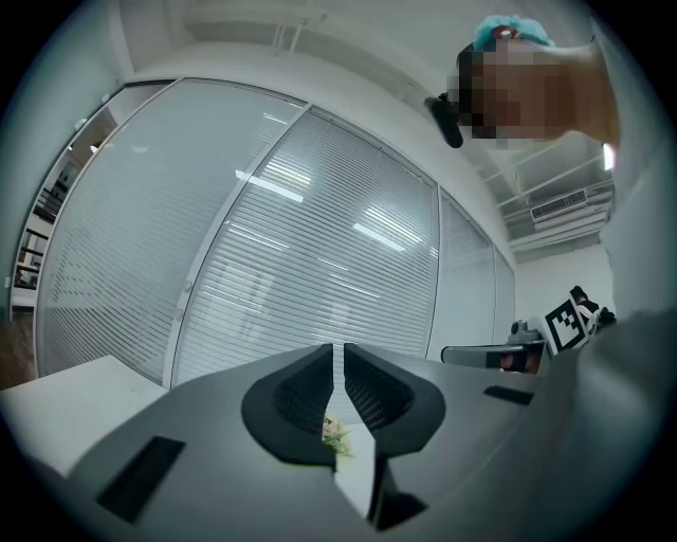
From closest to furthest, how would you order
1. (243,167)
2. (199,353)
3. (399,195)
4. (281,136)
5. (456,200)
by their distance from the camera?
(199,353)
(243,167)
(281,136)
(399,195)
(456,200)

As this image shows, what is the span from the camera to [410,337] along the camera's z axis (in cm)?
71.9

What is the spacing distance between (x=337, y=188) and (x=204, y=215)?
56.3cm

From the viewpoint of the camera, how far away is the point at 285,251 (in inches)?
22.13

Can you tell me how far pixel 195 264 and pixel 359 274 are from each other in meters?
0.607

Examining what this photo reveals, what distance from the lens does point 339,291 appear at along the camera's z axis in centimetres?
61.8

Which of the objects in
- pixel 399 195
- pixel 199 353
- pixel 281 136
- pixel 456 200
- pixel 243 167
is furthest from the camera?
pixel 456 200

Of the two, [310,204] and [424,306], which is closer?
[310,204]

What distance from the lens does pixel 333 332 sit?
1.912ft

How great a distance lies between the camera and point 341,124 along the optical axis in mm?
804

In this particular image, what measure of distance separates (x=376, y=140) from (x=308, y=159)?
556mm

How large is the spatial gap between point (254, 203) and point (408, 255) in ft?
2.481

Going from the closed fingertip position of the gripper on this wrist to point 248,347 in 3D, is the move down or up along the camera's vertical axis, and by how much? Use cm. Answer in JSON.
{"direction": "down", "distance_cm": 20.5}

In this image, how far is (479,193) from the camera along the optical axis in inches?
59.17

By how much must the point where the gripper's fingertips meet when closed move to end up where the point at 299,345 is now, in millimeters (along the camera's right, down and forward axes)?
(-147, 215, 419)

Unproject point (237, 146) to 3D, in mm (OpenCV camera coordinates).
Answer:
(-447, -547, 527)

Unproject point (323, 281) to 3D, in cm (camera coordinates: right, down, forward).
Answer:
(-6.0, 4.0, 60.0)

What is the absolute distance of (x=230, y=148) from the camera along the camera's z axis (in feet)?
1.683

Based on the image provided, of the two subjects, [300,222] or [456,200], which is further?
[456,200]

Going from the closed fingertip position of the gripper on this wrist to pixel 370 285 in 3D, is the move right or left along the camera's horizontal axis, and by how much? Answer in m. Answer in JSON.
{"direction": "right", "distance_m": 0.129}

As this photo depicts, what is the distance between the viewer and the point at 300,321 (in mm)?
544

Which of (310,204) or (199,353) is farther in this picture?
(310,204)

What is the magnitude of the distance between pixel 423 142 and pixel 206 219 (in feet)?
5.659

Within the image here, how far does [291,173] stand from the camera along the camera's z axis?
0.620m

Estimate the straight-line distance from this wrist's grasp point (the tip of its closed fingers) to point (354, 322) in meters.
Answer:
0.538

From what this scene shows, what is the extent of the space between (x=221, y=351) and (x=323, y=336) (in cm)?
35.9

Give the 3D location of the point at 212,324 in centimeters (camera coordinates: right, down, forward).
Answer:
(-41.4, 17.7, 42.6)
